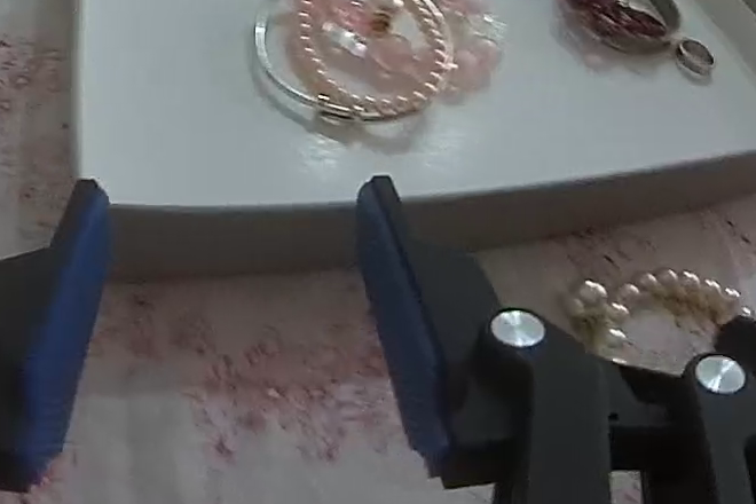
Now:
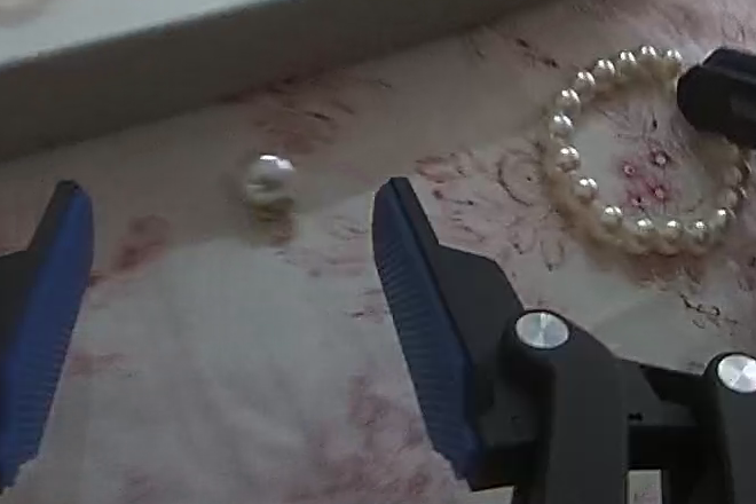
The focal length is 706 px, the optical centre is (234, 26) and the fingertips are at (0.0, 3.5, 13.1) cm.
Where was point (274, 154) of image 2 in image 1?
[593, 282]
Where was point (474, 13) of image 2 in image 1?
[702, 198]
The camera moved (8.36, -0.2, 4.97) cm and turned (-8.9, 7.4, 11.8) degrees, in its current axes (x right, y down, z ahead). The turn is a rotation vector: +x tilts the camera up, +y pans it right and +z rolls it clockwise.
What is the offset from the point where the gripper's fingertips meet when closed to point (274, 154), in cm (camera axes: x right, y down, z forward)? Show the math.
Match in image 1: (593, 282)
Lens distortion: too large to triangulate
Estimated depth ≈ 16.1 cm
Right of the camera = (x − centre x) × depth ÷ focal length = (274 − 234) × 16.1 ÷ 706 = 0.9 cm
Down from the camera = (y − centre y) × depth ÷ focal length = (154 − 26) × 16.1 ÷ 706 = 2.9 cm
From the fingertips = (right, down, depth) − fingertips = (0.9, 2.9, 16.1) − (0.0, 3.5, 13.1) = (0.9, -0.6, 3.0) cm
Between the fingers? no
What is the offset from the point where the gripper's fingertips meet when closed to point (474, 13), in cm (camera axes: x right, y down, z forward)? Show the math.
Match in image 1: (702, 198)
Lens distortion: too large to triangulate
Estimated depth ≈ 18.3 cm
Right of the camera ≈ 6.5 cm
Down from the camera ≈ -0.4 cm
From the fingertips = (right, down, depth) − fingertips = (6.5, -0.4, 18.3) − (0.0, 3.5, 13.1) = (6.5, -3.9, 5.2) cm
Between the fingers? no
